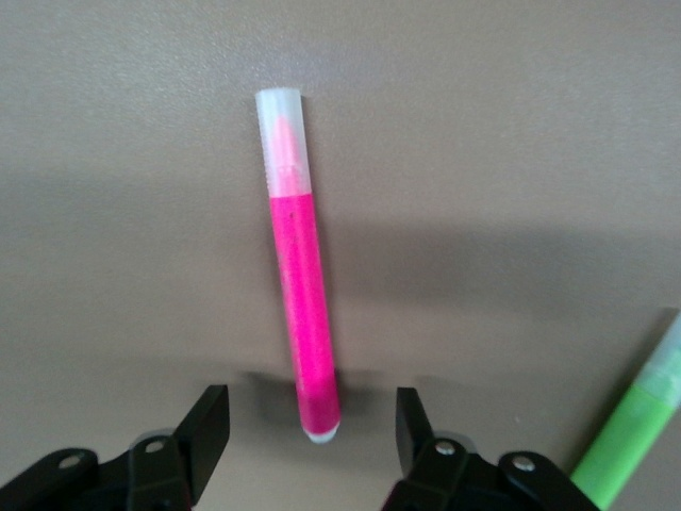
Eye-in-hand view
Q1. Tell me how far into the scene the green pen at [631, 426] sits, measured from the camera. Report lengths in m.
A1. ~0.158 m.

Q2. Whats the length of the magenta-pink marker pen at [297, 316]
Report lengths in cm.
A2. ~13.1 cm.

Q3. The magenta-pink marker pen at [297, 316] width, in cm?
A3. ~1.5 cm.

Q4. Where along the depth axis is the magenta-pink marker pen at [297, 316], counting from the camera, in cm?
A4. ~14.9 cm.

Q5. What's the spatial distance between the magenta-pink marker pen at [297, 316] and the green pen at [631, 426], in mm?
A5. ~136 mm.

